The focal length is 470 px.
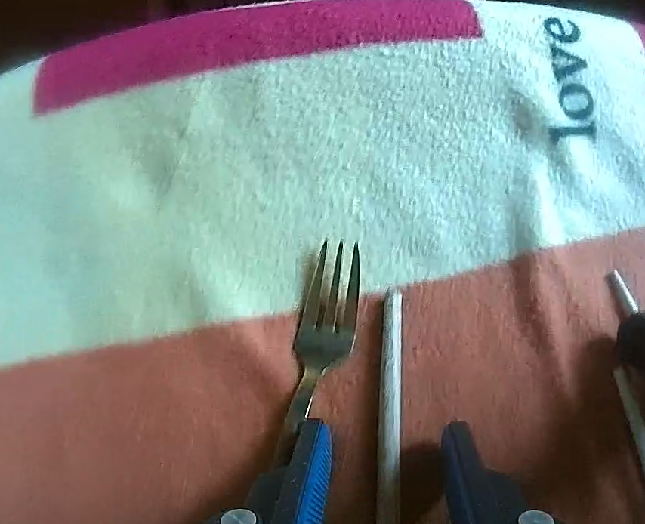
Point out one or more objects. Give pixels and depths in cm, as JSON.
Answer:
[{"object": "pale chopstick", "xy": [388, 474], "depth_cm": 11.6}, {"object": "fleece blanket", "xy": [103, 225], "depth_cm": 14.4}, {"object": "small brass-toned fork", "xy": [324, 331], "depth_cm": 13.9}]

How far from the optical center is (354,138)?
0.495 ft

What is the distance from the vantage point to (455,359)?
0.135 m

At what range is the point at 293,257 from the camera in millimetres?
148

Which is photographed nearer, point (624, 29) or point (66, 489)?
point (66, 489)

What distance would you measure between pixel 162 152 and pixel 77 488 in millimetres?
109

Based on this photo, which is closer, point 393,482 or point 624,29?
point 393,482

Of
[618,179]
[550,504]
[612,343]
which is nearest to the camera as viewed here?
[550,504]

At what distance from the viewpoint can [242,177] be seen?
14.8 centimetres

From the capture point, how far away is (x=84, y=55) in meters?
0.142

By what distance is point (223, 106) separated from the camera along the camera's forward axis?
147 millimetres

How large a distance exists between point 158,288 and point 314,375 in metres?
0.057

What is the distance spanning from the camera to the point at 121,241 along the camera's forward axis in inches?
5.67

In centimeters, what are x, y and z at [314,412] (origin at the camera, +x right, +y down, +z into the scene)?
(-0.3, 4.2, 12.7)

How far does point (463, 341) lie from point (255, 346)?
0.210 ft

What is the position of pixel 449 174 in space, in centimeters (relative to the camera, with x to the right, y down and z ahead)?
(4.2, -3.1, 15.4)

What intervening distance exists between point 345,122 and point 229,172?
0.134ft

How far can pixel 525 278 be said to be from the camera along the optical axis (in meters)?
0.147
